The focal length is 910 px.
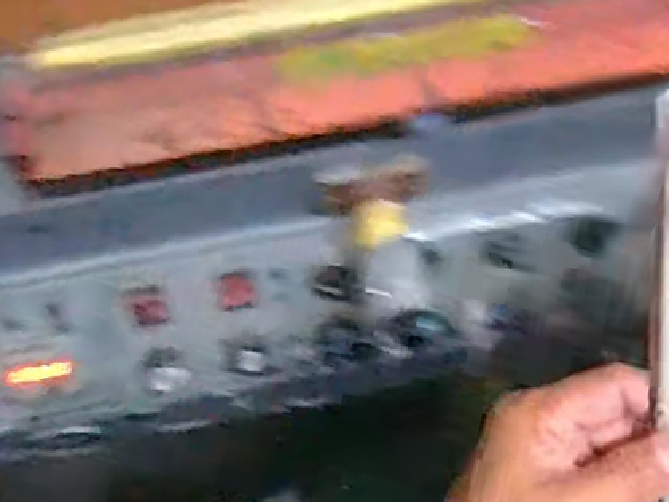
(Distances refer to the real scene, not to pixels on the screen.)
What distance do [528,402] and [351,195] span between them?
0.199 metres

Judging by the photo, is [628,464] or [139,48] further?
[139,48]

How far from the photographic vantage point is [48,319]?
0.576 metres

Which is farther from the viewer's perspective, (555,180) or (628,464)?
(555,180)

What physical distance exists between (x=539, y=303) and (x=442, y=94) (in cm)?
21.8

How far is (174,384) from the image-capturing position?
59.8 cm

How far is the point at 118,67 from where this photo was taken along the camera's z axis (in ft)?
1.512

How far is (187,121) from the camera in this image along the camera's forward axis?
1.503ft

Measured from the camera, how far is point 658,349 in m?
0.359

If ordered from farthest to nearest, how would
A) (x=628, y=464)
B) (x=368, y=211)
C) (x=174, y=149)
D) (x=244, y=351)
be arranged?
(x=244, y=351)
(x=368, y=211)
(x=174, y=149)
(x=628, y=464)

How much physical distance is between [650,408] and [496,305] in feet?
0.854

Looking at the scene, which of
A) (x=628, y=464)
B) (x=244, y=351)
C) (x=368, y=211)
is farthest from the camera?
(x=244, y=351)

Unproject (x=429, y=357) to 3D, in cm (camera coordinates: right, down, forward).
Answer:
(6.5, 7.4, 63.5)

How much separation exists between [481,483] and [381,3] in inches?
9.70

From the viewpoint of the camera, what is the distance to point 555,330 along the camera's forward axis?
630mm

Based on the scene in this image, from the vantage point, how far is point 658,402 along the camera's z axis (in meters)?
0.361

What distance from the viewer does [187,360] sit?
1.956 feet

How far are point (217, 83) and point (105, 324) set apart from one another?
0.203 metres

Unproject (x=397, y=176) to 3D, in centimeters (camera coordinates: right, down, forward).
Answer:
(3.6, -4.4, 53.1)

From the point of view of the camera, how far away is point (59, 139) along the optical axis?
45.0 centimetres

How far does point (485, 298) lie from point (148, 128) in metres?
0.271

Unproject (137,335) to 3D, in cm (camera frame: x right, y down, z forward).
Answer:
(-13.0, 5.6, 59.0)

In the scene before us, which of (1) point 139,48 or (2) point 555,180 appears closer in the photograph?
(1) point 139,48
